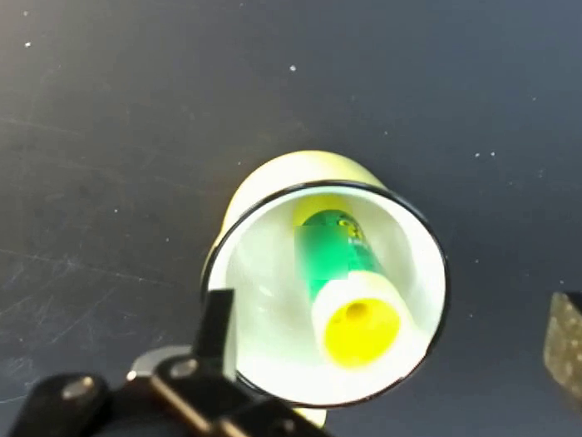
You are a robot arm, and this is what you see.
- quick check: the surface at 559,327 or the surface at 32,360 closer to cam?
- the surface at 559,327
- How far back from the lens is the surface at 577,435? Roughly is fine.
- around 36 centimetres
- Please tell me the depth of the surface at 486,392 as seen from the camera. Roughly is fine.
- around 35 centimetres
